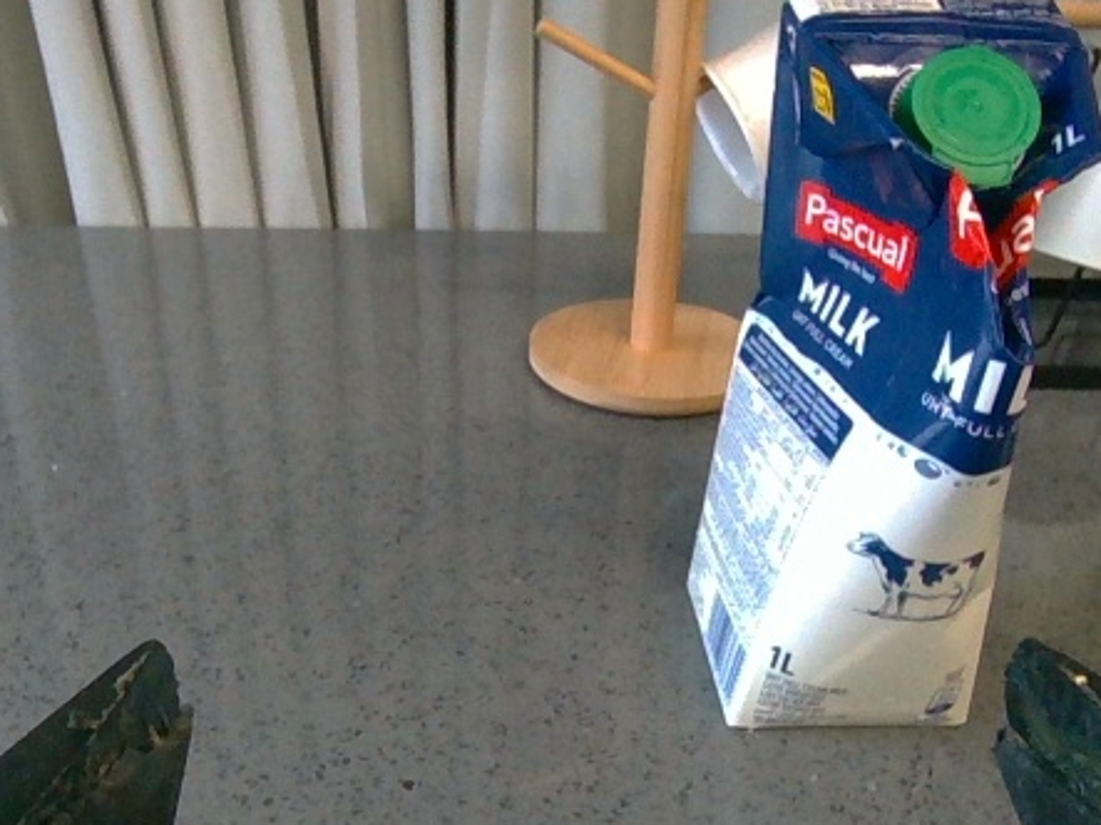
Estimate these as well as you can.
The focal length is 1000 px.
To be at the green screw cap at (968, 108), must the wooden stand at (647, 356) go farther from the camera or closer to it?
A: closer B: farther
A
Is the green screw cap at (968, 108) too wide for the jaws at an opening of 20 millimeters?
A: No B: Yes
B
Horizontal direction for moving the carton at (846, 545) to the wooden stand at (647, 356)? (left/right)
A: right B: left
B
Getting the green screw cap at (968, 108) to the wooden stand at (647, 356) means moving it which way on screen, right or left?
A: left B: right
A
If the carton at (846, 545) were pushed to the wooden stand at (647, 356), would it move closer to the viewer or farther from the viewer?
A: closer B: farther
B
quick one: in the image, would the wooden stand at (647, 356) go down or up to get to the carton at (846, 545)?
A: down B: up
A
